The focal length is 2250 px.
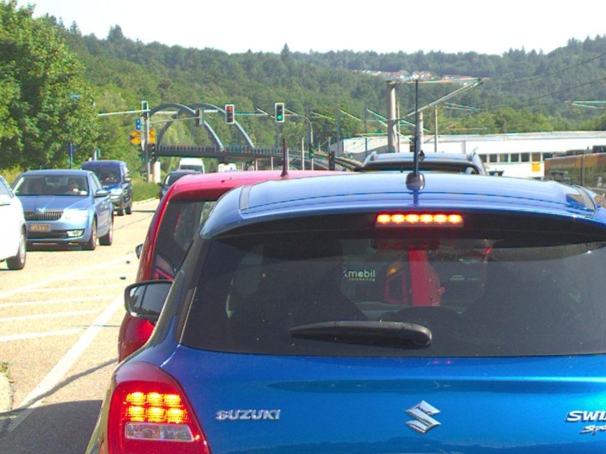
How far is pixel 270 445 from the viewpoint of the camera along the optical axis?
17.4 feet

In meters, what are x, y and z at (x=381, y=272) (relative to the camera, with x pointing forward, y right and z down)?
(5.46, 0.19, 0.11)

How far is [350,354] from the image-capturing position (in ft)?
18.1

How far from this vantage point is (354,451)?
524 centimetres

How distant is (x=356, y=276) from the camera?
5986 mm

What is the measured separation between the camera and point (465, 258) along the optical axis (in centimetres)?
538

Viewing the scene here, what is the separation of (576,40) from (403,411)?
561 inches

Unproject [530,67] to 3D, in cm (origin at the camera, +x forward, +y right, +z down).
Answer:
(1931, 196, -136)

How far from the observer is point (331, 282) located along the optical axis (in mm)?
5401

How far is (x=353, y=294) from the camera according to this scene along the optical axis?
6.38 meters

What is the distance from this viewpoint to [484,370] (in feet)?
17.4

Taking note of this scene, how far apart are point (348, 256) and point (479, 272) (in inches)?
12.8

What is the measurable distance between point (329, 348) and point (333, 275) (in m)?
0.17

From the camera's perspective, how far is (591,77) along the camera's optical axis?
19260 mm

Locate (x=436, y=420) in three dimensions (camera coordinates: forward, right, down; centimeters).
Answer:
(526, 31, 45)

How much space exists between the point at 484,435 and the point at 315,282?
1.81 feet

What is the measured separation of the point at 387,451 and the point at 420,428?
0.31 feet
